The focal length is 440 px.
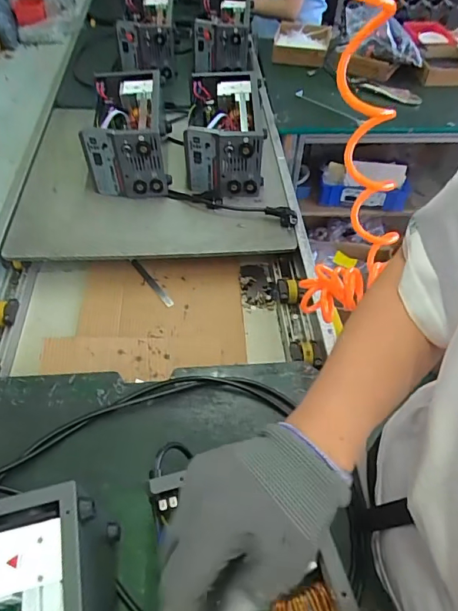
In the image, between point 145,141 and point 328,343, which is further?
point 145,141

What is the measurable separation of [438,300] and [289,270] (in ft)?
2.058

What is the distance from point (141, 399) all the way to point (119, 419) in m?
0.042

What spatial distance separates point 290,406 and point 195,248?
0.395 meters

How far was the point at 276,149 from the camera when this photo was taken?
1112 mm

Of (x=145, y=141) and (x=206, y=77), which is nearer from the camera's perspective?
(x=145, y=141)

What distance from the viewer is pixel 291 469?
0.861 ft

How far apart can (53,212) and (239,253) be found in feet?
1.350

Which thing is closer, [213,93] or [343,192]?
[213,93]

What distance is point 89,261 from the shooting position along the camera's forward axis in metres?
0.900

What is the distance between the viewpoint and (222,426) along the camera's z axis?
648 mm

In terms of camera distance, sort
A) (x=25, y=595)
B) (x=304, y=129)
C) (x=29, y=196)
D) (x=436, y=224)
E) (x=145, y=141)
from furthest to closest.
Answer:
(x=304, y=129) > (x=29, y=196) > (x=145, y=141) > (x=25, y=595) > (x=436, y=224)

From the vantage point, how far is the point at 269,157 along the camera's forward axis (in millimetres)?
1078

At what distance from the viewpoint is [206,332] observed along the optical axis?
2.823 ft

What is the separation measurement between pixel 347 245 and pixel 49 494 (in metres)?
1.275

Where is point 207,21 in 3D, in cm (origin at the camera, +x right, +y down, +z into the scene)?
(-6.5, -85.5, 132.2)

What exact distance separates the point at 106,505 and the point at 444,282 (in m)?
0.493

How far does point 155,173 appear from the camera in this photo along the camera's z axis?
3.137ft

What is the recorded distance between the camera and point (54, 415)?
652mm

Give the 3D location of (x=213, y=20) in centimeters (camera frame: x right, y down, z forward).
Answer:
(-4.8, -86.9, 133.8)

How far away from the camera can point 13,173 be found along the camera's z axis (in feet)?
3.365

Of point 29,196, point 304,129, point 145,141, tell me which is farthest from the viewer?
point 304,129

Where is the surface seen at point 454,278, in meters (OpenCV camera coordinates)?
(0.156, -0.019, 0.305)
